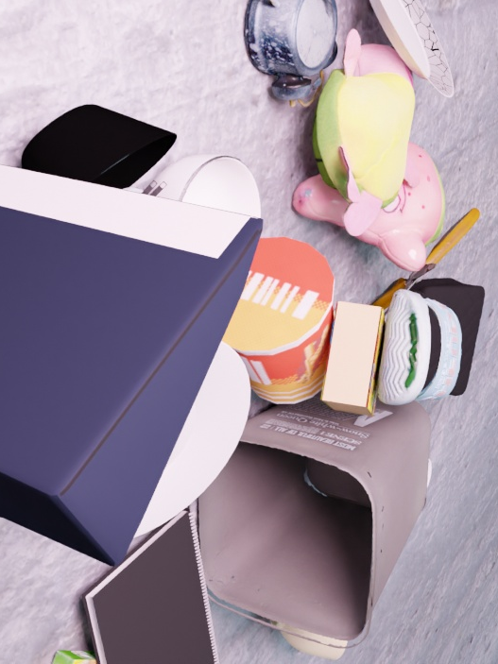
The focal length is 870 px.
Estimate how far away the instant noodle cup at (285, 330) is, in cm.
81.4
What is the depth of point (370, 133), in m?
0.806
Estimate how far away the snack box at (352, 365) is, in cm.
81.3
